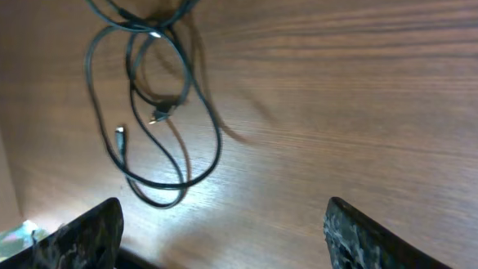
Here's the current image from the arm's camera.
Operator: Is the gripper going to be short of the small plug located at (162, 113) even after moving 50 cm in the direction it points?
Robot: No
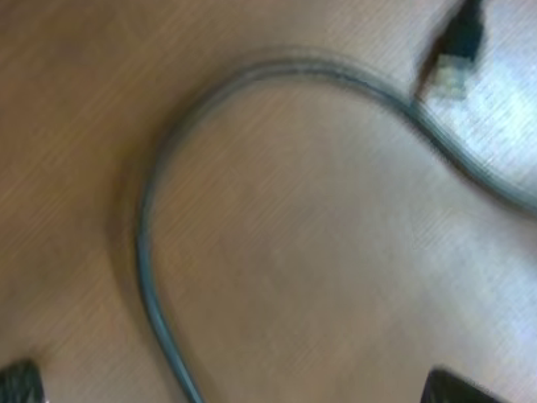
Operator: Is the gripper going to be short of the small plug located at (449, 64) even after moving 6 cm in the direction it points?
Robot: Yes
